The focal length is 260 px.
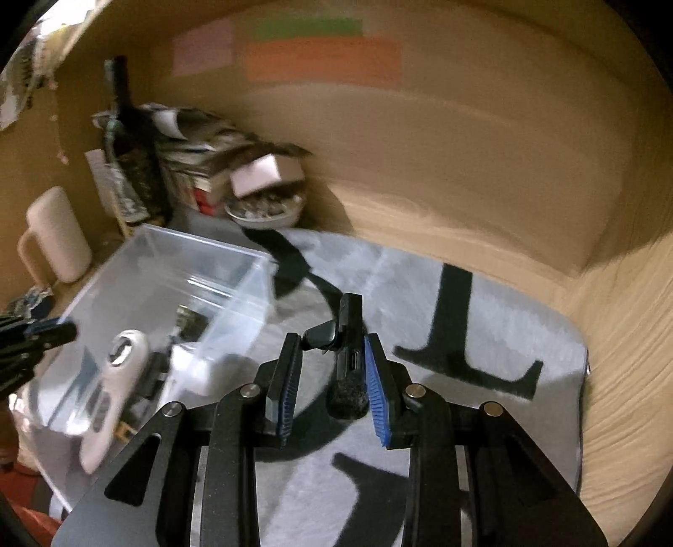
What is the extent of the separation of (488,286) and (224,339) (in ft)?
0.960

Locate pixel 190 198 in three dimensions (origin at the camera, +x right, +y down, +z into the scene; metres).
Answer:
(-0.195, -0.113, 0.314)

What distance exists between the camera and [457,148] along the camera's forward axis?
0.810 ft

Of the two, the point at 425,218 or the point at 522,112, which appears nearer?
the point at 522,112

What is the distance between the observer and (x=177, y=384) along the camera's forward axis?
0.164 metres

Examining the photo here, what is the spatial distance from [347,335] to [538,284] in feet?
1.123

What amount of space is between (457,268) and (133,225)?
0.425 metres

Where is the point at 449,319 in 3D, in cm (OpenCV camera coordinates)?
(12.7, 4.2, 25.3)

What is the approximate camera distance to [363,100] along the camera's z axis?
0.830 ft

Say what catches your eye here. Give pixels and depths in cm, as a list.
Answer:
- box (201, 248): 21.8 cm

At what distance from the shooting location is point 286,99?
283 mm

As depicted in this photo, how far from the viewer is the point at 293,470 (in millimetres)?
153

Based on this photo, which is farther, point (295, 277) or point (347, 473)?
point (295, 277)

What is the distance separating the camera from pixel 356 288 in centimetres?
28.0

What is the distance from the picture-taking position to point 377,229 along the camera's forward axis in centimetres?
36.2

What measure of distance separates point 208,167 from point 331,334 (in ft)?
0.877

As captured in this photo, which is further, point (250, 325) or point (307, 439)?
point (250, 325)

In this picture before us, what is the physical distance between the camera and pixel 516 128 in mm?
195
